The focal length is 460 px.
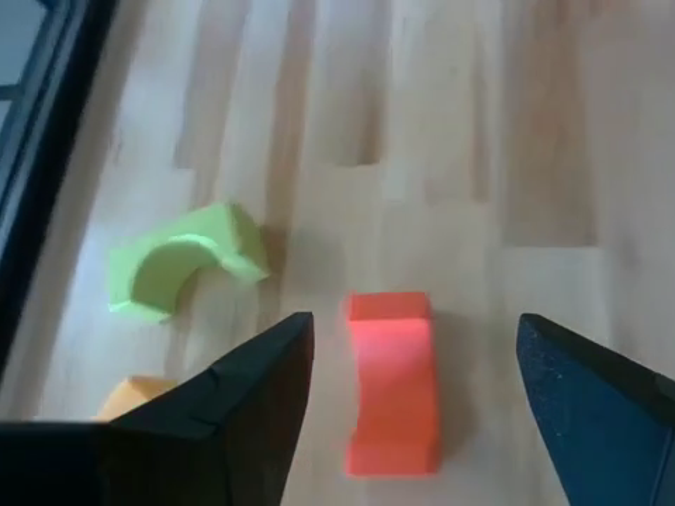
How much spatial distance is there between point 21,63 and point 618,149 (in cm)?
217.4

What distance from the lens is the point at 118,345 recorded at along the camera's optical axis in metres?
0.222

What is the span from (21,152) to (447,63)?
9.24 inches

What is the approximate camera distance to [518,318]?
0.562 feet

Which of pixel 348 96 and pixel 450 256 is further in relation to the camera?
pixel 348 96

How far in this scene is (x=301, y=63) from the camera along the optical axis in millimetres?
248

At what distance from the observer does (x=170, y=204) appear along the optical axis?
24.1 centimetres

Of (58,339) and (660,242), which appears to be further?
(58,339)

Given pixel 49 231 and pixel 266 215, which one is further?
pixel 49 231

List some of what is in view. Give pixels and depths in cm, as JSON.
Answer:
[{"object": "red block", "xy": [391, 383], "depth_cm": 16.4}]

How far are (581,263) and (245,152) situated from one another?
0.167 meters

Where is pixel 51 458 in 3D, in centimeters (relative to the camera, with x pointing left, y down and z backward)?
(2.2, 1.6, -3.7)

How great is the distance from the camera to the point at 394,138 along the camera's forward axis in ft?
0.705

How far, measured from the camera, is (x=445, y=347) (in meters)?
0.176

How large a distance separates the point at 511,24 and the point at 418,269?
0.133 metres

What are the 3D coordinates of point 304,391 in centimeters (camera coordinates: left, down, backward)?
(0.7, 2.9, -9.7)

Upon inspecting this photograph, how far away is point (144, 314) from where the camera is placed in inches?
8.19

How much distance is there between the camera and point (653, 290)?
0.523ft
